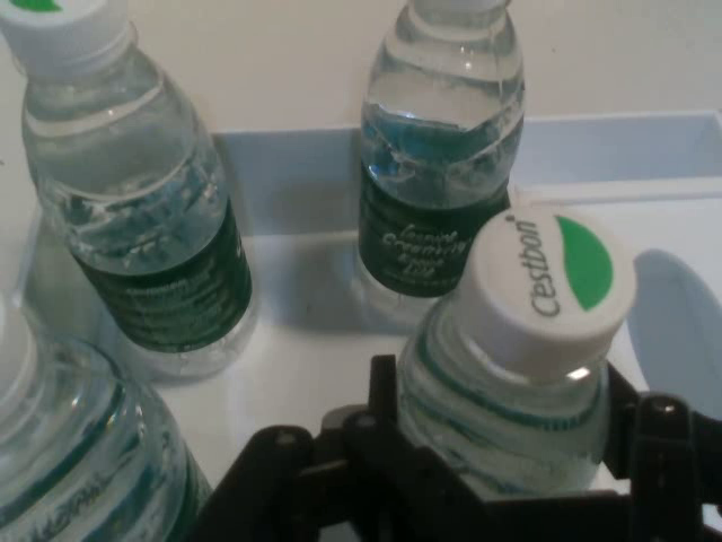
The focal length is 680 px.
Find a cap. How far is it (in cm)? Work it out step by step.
Position in the image: (547, 287)
Opposite edges: (502, 366), (584, 217)
Apparent size = √((584 − 502)² + (366 − 217)²) = 170 px
True size ≈ 3.7 cm
Distance from the camera = focal length × true size / apparent size = 680 × 3.7 / 170 = 14.8 cm
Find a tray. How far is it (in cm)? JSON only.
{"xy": [643, 172], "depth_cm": 33.4}
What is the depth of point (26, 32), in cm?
17.0
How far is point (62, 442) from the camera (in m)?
0.145
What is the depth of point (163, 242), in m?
0.229
